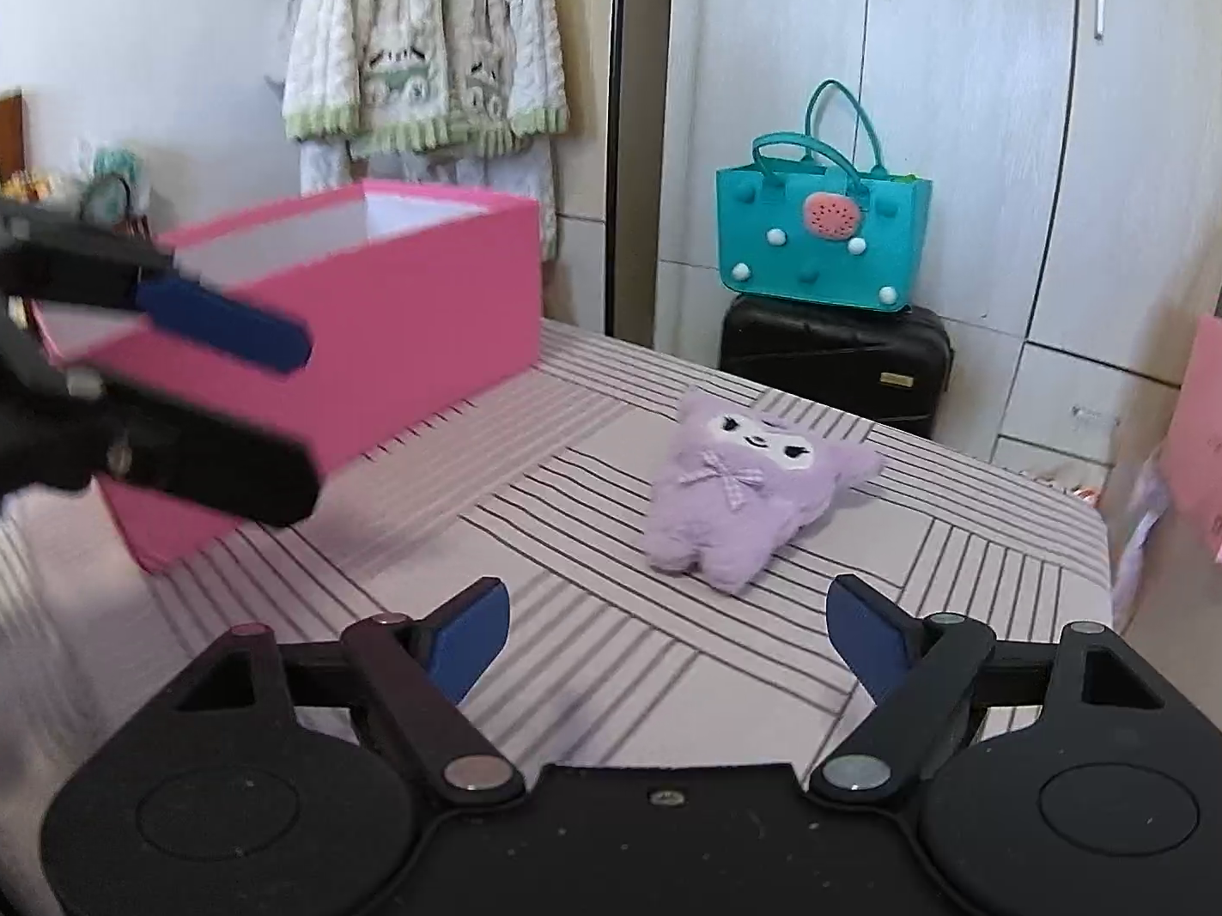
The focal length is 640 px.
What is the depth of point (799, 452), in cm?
27.8
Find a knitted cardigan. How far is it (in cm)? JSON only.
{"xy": [427, 13], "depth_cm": 87.9}
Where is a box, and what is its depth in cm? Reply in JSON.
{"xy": [375, 330], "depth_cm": 29.3}
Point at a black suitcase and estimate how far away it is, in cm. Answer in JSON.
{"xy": [839, 365], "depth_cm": 91.0}
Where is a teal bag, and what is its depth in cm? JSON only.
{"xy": [822, 236], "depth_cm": 86.1}
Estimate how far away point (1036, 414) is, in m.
1.024
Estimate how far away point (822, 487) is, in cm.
27.2
